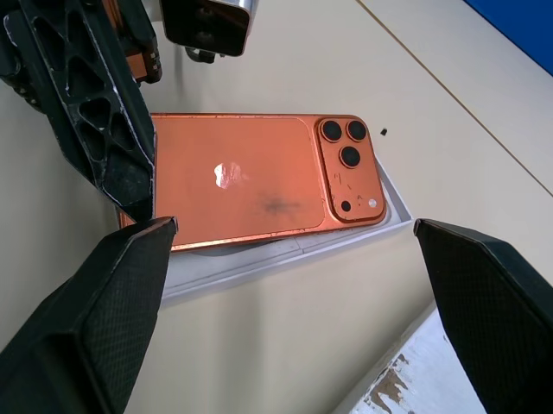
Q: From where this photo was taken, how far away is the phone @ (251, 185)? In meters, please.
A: 0.181 meters
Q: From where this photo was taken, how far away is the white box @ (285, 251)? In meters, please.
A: 0.198 meters
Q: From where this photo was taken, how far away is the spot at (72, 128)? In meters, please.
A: 0.089 meters
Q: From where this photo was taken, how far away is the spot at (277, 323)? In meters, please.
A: 0.182 meters
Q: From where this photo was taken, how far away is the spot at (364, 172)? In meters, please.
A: 0.208 meters
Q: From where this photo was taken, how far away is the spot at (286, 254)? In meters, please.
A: 0.198 meters
